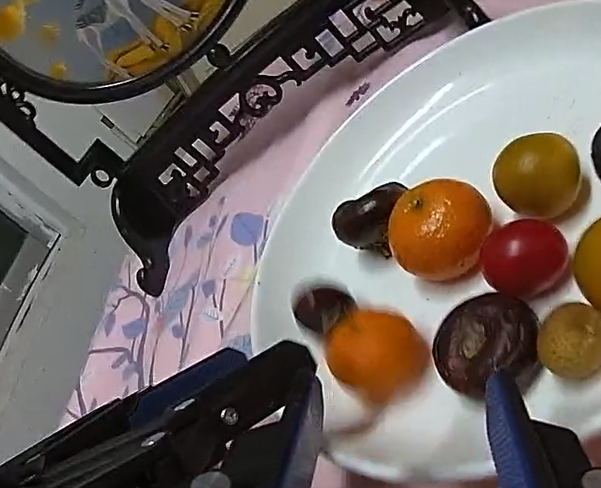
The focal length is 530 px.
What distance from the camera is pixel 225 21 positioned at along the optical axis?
40.7 cm

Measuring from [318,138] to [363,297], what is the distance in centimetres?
20.2

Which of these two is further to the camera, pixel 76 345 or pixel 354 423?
pixel 76 345

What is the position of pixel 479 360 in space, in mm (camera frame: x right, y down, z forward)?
(59, 39, 166)

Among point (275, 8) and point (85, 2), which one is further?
point (275, 8)

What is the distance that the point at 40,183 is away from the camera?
1.281m

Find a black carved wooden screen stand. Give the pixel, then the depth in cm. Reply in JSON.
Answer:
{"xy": [271, 94], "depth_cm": 45.6}

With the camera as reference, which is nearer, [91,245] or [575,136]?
[575,136]

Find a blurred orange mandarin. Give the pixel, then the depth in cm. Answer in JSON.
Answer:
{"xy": [375, 357], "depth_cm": 19.5}

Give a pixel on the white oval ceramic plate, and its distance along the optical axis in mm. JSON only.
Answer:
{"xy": [586, 55], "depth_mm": 231}

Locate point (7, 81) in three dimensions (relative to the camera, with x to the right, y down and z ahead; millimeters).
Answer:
(-288, -151, 430)

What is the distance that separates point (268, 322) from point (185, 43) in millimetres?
274

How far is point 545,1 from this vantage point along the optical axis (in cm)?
31.6

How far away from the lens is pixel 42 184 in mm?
1282

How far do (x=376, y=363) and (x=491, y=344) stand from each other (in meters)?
0.047

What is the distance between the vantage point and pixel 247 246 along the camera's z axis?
40.1 cm

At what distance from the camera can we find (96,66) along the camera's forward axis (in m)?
0.427

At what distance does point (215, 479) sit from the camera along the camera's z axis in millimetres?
84

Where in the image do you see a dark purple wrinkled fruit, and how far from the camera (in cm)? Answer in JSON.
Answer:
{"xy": [486, 345], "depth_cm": 16.7}

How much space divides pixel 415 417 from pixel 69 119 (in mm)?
1376

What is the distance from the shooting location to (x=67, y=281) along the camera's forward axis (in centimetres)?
130.4
